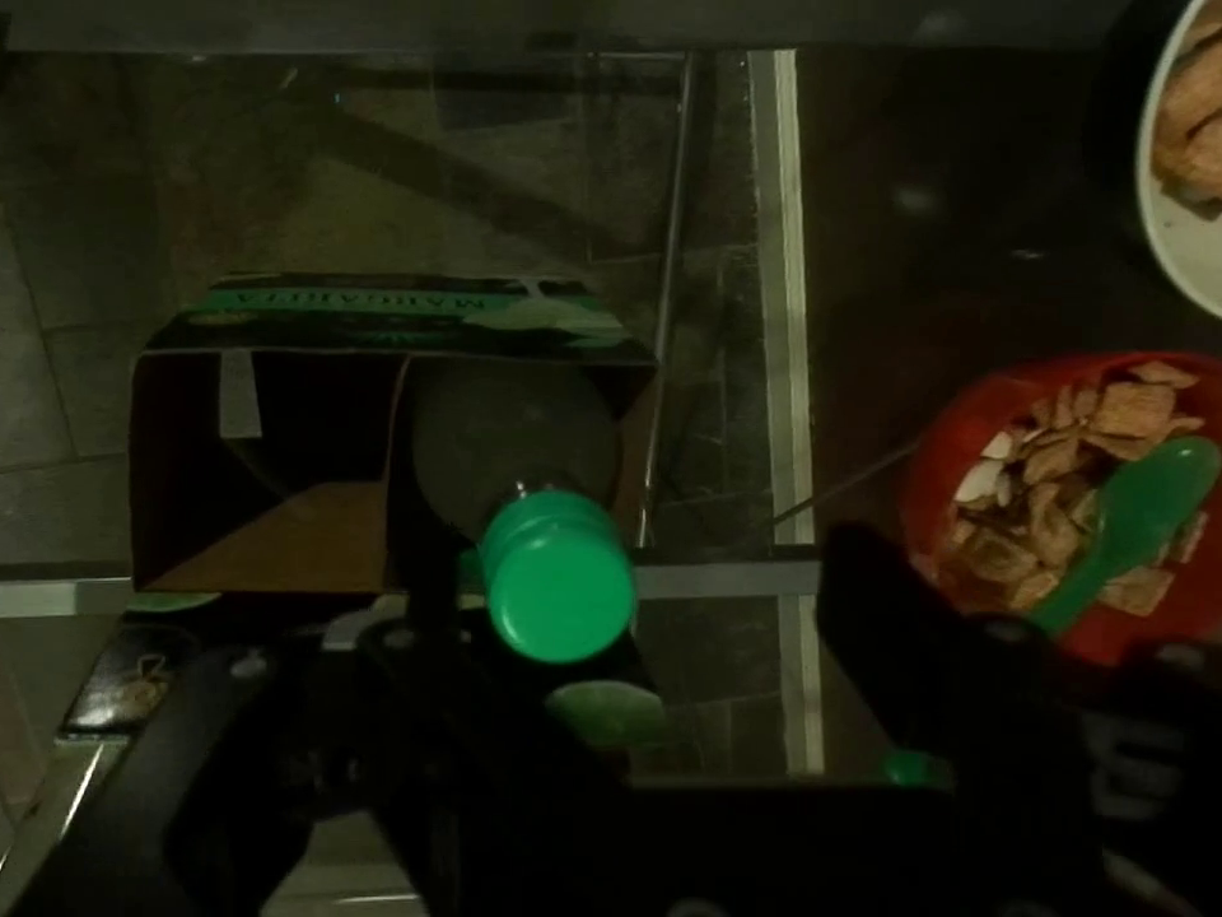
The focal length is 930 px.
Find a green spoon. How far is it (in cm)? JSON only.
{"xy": [1152, 494], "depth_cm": 31.6}
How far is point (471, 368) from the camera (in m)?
0.20
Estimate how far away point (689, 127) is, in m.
1.04
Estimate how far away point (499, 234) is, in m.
1.07
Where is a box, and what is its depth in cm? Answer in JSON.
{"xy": [326, 333], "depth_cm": 20.7}
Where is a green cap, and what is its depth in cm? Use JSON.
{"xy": [558, 575], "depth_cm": 15.9}
